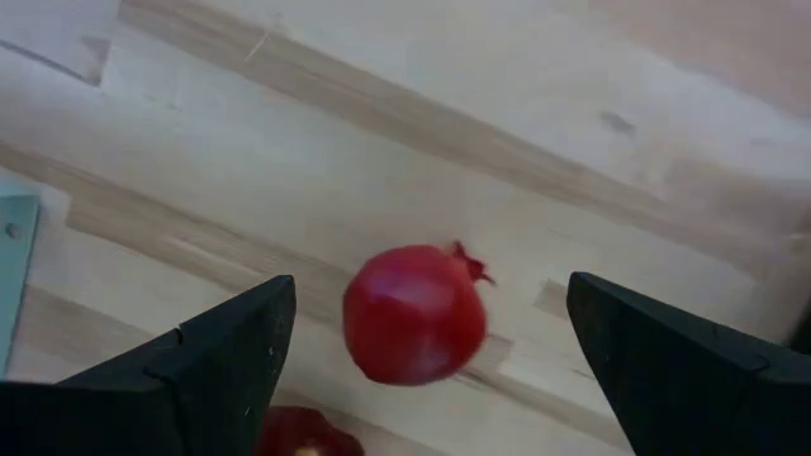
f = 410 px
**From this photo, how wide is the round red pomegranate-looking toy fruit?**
roughly 0.04m

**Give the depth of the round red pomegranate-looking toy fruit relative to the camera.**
roughly 0.12m

